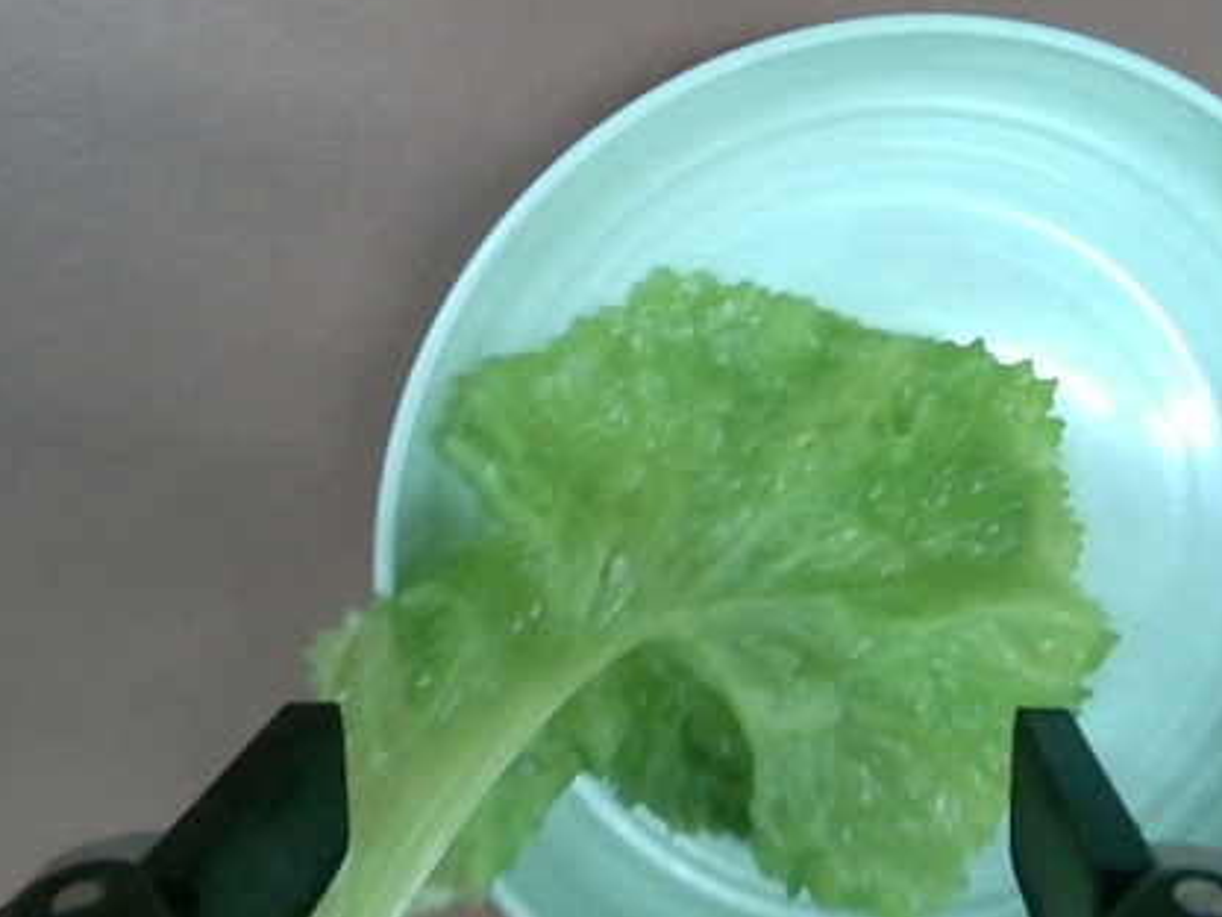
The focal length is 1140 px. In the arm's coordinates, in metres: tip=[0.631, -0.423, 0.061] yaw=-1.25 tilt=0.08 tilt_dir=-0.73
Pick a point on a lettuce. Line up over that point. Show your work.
Lettuce: at (762, 592)
Going straight down, the gripper lands at: (676, 669)
Offset right in the picture ≈ 0.016 m
Offset up in the picture ≈ 0.014 m
Picture right, in the arm's axes = (cos(yaw), sin(yaw)) = (cos(-1.25), sin(-1.25)) = (0.315, -0.949)
Picture up, in the arm's axes = (-sin(yaw), cos(yaw)) = (0.949, 0.315)
Move = offset right · picture right + offset up · picture up = 0.016 · (0.315, -0.949) + 0.014 · (0.949, 0.315) = (0.018, -0.011) m
New position = tip + move = (0.631, -0.423) + (0.018, -0.011) = (0.649, -0.434) m
Length of the move = √(0.018² + (-0.011)²) = 0.021 m
Lined up already (within 0.02 m)? 0.021 ≥ 0.02, so no
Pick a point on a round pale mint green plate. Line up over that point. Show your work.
Round pale mint green plate: at (1011, 183)
Going straight down, the gripper lands at: (676, 669)
Offset right in the picture ≈ 0.066 m
Offset up in the picture ≈ 0.089 m
Picture right, in the arm's axes = (cos(yaw), sin(yaw)) = (cos(-1.25), sin(-1.25)) = (0.315, -0.949)
Picture up, in the arm's axes = (-sin(yaw), cos(yaw)) = (0.949, 0.315)
Move = offset right · picture right + offset up · picture up = 0.066 · (0.315, -0.949) + 0.089 · (0.949, 0.315) = (0.105, -0.035) m
New position = tip + move = (0.631, -0.423) + (0.105, -0.035) = (0.736, -0.458) m
Length of the move = √(0.105² + (-0.035)²) = 0.111 m
Lined up already (within 0.02 m)? 0.111 ≥ 0.02, so no
